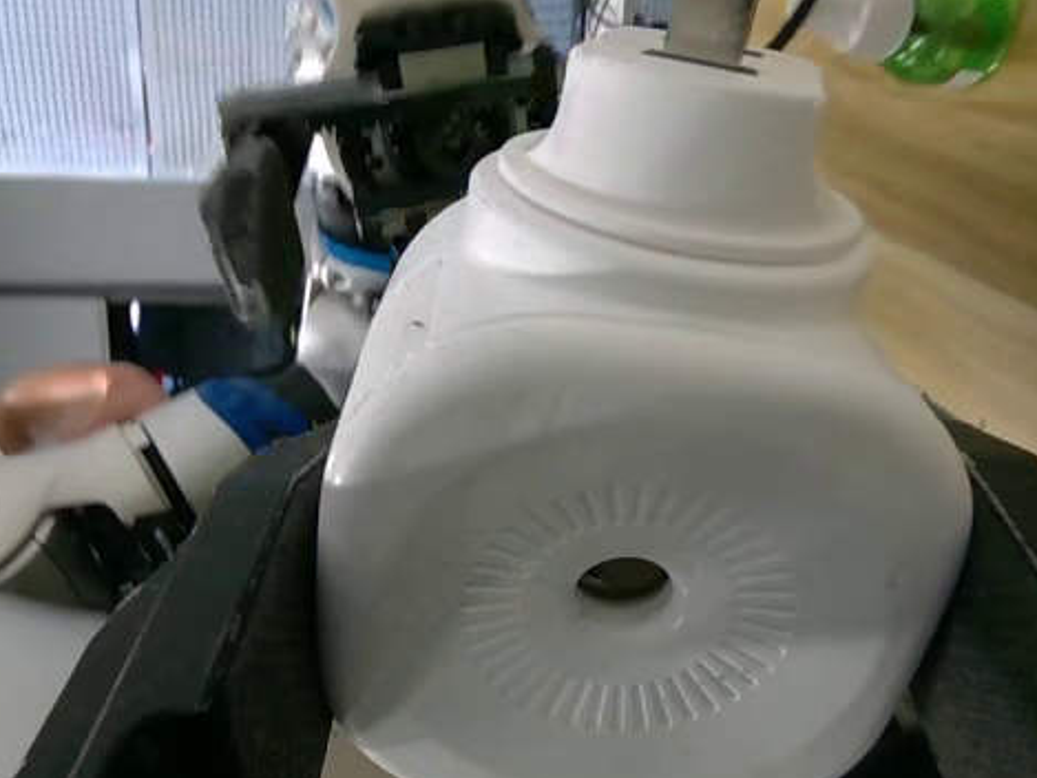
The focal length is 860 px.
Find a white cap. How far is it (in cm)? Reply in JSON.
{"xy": [863, 16], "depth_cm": 31.6}
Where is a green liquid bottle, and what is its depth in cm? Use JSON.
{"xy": [940, 23], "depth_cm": 31.9}
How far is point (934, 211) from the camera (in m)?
0.369
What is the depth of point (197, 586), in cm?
6.7
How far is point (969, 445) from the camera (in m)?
0.081
